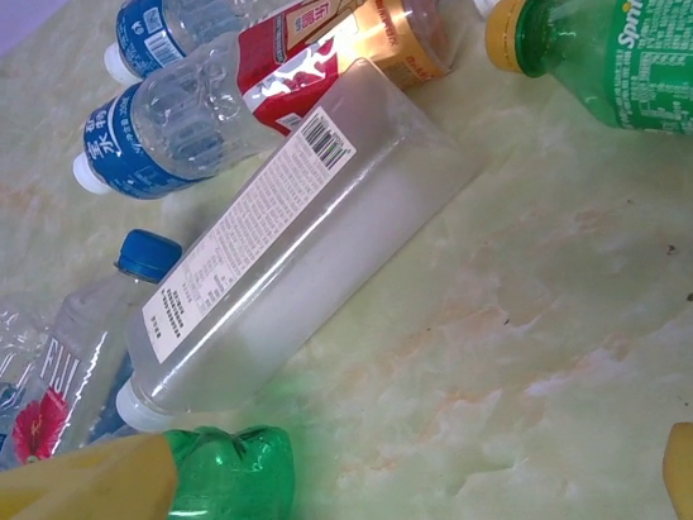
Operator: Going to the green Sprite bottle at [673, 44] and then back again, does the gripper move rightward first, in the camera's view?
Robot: yes
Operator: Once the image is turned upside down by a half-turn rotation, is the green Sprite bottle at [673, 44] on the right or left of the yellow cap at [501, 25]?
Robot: left
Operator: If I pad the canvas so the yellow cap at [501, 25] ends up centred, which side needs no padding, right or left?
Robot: left
